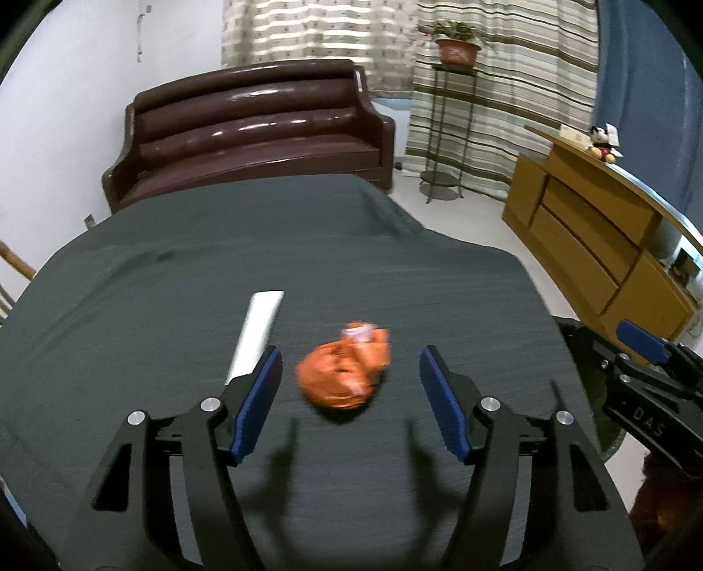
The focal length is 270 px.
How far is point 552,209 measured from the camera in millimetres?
1067

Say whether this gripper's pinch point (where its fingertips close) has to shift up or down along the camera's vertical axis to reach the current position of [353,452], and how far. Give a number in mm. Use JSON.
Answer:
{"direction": "down", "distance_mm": 60}

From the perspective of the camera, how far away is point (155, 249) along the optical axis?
0.263 m

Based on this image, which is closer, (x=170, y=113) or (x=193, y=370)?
(x=193, y=370)

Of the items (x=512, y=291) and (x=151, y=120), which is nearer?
(x=512, y=291)

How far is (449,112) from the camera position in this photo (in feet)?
5.071

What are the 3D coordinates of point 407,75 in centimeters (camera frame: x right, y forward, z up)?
(42.4, 160.9, 161.6)

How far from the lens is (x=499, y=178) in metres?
1.699

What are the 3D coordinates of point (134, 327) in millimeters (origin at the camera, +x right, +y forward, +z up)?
(-198, 184, -40)

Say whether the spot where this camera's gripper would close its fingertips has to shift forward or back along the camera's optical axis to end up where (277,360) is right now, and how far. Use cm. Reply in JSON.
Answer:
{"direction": "back", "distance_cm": 2.2}

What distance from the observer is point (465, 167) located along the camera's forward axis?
175.9 cm

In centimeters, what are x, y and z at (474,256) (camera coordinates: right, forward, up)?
(13.1, 27.1, 3.0)

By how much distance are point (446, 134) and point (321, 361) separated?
2.018 meters

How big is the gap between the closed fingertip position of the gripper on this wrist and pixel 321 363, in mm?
19

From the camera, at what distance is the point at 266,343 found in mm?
183

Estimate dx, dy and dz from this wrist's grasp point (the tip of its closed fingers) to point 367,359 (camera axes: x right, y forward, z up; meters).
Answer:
(0.008, 0.015, -0.007)

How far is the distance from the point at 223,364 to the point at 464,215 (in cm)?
171.4

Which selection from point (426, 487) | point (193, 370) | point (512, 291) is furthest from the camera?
point (512, 291)

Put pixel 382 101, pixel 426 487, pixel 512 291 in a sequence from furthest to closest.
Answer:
pixel 382 101, pixel 512 291, pixel 426 487

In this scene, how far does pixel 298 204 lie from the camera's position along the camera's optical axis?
386mm

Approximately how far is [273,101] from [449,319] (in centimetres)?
200.2

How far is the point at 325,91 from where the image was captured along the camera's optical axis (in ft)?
5.303

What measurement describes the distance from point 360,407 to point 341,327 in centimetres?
6.3

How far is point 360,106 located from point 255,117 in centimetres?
75.2

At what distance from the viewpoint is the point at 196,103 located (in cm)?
135.5

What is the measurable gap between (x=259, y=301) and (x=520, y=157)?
1640 millimetres

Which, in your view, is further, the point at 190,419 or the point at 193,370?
the point at 193,370
